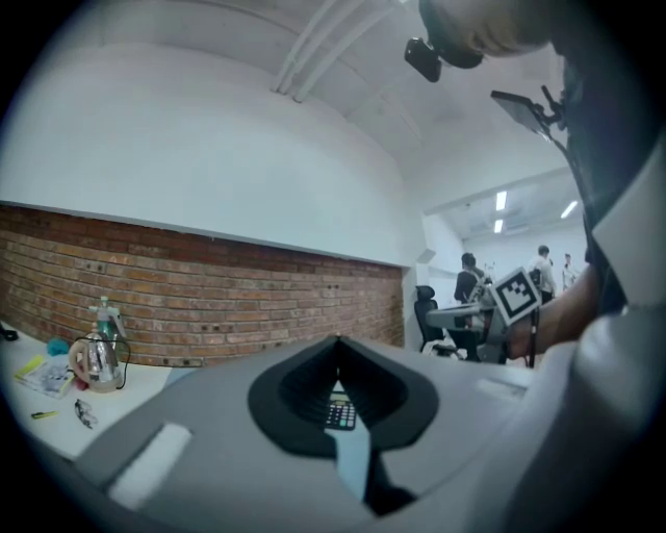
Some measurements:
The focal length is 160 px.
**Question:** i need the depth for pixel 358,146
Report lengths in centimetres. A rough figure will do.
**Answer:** 149 centimetres

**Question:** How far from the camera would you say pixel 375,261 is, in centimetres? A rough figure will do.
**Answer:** 135 centimetres

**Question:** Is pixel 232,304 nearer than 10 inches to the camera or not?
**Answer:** no

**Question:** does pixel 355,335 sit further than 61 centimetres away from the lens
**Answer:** yes

